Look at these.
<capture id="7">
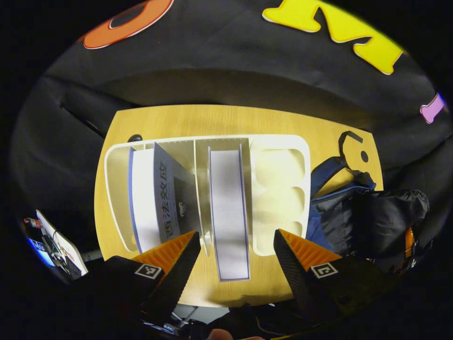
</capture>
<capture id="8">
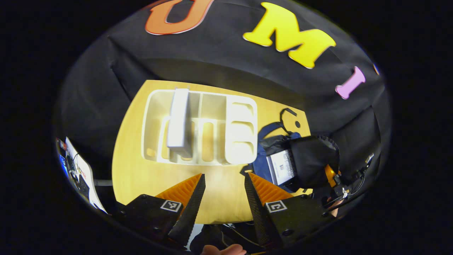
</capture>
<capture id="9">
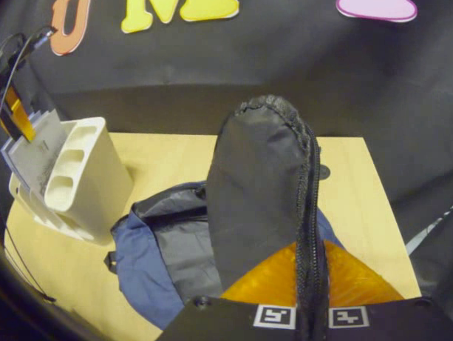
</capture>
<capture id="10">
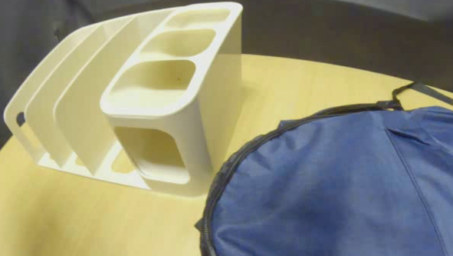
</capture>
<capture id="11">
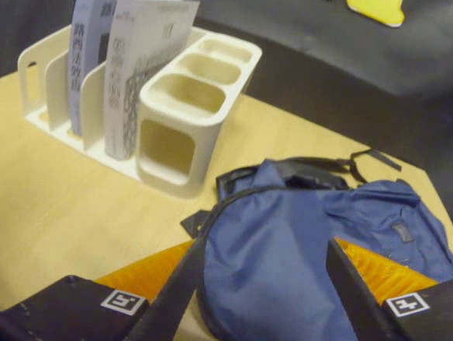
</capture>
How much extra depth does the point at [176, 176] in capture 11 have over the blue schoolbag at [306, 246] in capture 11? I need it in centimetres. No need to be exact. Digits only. 7
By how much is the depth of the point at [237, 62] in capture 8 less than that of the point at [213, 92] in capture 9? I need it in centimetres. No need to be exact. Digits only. 23
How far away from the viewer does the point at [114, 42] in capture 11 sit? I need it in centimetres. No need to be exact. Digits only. 24
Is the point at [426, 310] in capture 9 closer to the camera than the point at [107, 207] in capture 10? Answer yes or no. Yes
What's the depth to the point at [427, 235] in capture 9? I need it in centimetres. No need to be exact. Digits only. 78
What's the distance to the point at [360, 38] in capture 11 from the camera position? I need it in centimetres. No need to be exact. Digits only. 50
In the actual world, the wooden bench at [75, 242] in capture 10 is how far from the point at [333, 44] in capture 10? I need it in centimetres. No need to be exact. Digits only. 70
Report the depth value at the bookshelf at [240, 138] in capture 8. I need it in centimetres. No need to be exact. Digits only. 32
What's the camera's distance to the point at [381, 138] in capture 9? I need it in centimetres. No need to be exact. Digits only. 57
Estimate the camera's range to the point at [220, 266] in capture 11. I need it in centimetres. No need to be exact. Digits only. 26
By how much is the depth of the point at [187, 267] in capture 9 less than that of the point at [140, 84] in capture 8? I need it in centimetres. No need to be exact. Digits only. 12
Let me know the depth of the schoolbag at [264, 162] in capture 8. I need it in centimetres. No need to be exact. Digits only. 43
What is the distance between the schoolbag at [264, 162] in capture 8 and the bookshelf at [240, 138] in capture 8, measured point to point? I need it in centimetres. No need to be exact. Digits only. 21
